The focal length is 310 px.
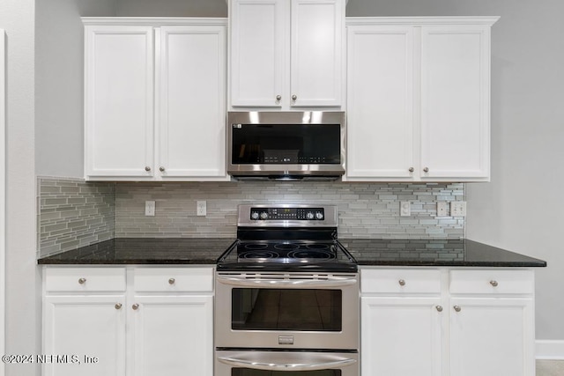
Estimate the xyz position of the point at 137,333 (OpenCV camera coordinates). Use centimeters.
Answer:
(-77, 77, 166)

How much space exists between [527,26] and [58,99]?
127 inches

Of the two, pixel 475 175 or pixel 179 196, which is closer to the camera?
pixel 475 175

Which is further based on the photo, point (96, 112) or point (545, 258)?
point (545, 258)

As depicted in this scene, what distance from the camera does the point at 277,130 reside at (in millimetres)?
1941

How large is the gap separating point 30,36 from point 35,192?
81 cm

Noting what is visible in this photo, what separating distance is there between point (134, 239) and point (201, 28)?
5.06ft

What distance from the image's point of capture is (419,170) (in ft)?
6.48

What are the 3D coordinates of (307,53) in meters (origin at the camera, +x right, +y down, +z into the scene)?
(0.16, -0.84, 1.95)

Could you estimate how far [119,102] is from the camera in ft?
6.52

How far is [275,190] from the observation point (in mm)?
2332

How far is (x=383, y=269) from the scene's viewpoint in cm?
167

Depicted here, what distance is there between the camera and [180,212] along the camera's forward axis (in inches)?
92.7

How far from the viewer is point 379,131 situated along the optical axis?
1.98m

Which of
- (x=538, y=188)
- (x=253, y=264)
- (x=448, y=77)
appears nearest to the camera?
(x=253, y=264)

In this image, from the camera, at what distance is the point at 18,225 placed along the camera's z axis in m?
1.60

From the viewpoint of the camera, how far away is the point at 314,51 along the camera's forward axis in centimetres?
195

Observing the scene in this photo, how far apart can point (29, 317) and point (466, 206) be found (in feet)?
9.22

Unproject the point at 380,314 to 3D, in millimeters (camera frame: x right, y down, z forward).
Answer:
(520, 671, 1654)

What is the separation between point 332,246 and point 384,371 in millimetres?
765

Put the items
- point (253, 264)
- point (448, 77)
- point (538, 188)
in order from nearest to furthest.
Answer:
point (253, 264) < point (448, 77) < point (538, 188)

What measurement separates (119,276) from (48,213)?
53 cm

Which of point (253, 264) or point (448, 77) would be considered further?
point (448, 77)
